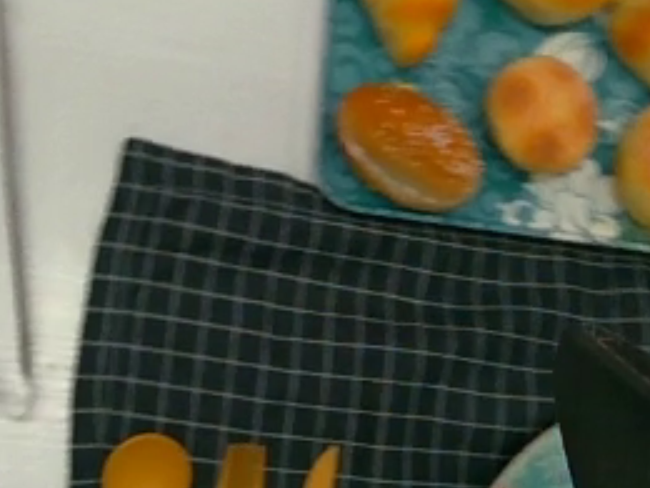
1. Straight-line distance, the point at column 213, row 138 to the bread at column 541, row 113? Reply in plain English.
About 17.9 cm, straight-line.
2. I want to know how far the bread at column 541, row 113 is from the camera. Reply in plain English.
It's about 53.6 cm away.
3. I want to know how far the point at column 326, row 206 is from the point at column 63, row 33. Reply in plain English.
They're about 16.9 cm apart.
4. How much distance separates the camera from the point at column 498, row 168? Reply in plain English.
Roughly 56.3 cm.
